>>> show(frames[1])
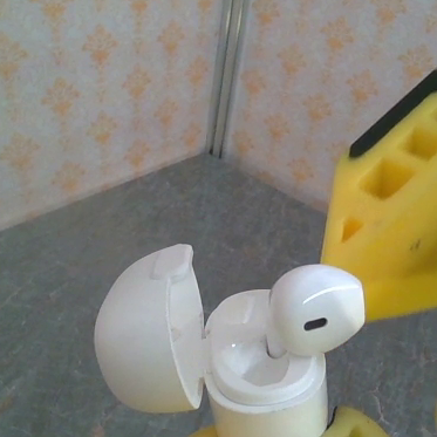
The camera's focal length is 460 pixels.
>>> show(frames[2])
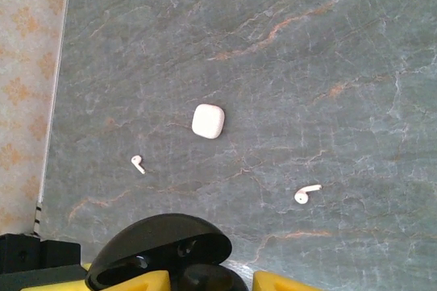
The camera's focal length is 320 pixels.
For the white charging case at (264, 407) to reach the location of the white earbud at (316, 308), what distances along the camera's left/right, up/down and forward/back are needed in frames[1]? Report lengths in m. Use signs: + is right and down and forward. [+0.008, -0.015, +0.001]
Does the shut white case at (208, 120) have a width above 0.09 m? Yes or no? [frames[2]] No
